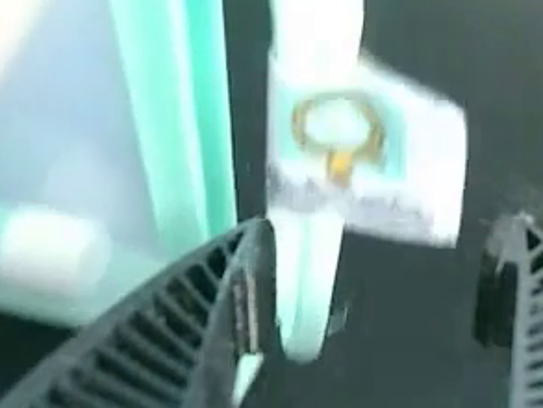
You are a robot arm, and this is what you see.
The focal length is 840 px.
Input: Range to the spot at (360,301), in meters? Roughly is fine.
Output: 0.27
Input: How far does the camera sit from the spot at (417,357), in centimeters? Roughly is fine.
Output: 26
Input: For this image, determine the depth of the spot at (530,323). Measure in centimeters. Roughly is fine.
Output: 11
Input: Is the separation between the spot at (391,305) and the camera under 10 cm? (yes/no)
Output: No
